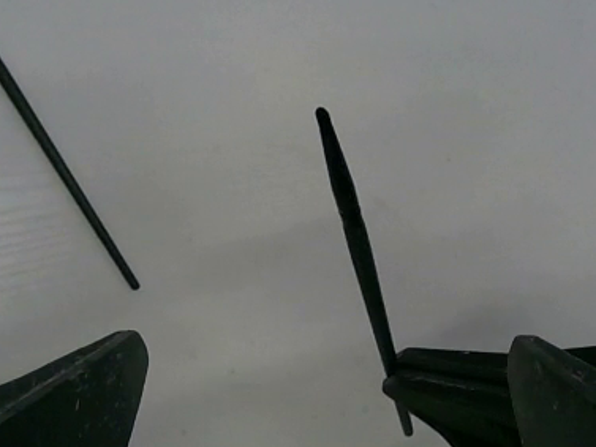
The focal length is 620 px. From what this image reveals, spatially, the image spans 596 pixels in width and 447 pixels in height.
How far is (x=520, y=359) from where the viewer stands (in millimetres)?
136

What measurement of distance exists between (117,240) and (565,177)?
362 mm

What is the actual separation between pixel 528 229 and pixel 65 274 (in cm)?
33.2

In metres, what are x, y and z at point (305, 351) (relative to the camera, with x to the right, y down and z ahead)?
(0.005, 0.074, 0.353)

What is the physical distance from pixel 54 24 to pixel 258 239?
0.471 feet

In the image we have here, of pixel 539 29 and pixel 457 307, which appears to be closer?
pixel 457 307

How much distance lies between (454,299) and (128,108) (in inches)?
9.45

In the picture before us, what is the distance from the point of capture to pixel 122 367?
0.456ft

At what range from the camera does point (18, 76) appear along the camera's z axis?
0.974 ft

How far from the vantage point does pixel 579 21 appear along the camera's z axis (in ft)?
1.744

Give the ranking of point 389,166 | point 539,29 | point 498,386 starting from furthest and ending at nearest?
point 539,29
point 389,166
point 498,386

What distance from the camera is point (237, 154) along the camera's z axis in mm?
348

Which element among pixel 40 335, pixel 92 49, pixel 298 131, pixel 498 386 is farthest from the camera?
pixel 298 131

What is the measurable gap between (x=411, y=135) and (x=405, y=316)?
4.78 inches

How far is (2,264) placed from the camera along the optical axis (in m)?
0.282

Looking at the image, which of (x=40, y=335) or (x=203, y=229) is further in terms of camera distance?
(x=203, y=229)

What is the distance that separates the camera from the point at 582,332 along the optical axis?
48.5 cm

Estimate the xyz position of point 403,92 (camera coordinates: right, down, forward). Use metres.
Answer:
(0.071, -0.087, 0.416)

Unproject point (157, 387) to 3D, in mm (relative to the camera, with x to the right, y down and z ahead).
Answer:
(-70, 82, 308)

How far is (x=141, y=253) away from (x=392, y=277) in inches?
6.29

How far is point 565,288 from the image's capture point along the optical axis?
47.9cm

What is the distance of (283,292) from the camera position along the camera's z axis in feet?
1.151

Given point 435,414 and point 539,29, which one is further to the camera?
point 539,29
